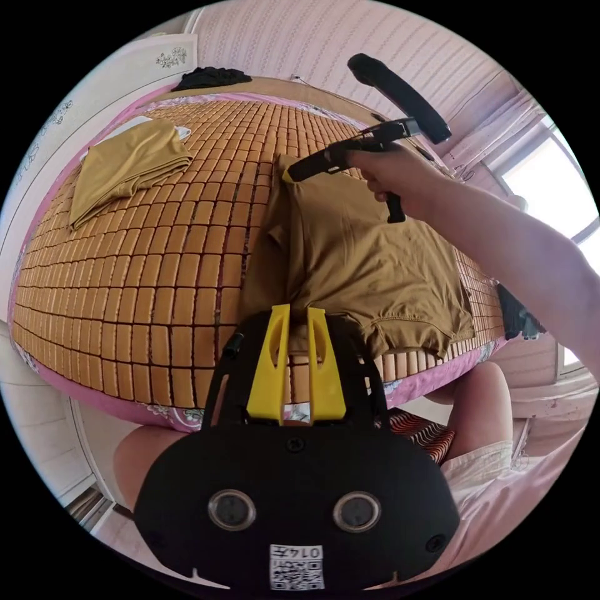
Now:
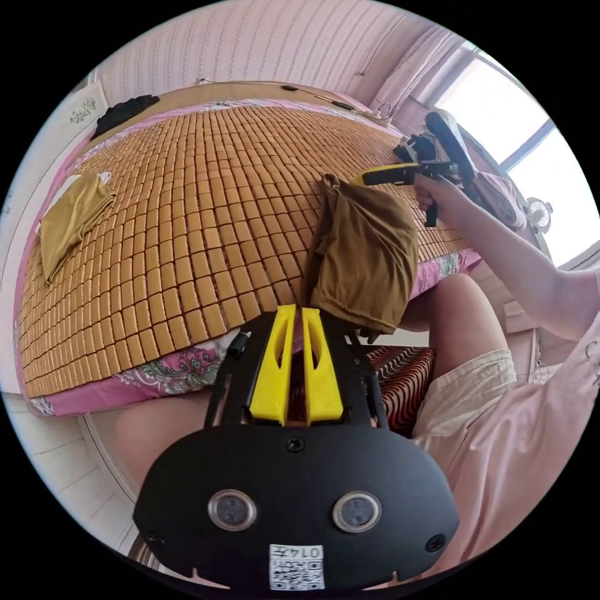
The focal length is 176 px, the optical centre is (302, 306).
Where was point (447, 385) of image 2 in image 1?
[458, 466]
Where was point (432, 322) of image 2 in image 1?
[459, 402]
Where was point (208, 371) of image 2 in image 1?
hidden
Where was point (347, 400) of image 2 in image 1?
on the gripper
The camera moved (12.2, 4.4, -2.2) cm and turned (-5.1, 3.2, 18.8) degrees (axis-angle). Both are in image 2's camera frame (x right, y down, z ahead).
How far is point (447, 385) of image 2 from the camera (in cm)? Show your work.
In image 1: (458, 466)
Lens distortion: too large to triangulate
Depth ~ 21.5 cm
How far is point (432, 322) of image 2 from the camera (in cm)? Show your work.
In image 1: (459, 402)
Lens distortion: too large to triangulate
Depth ~ 37.7 cm
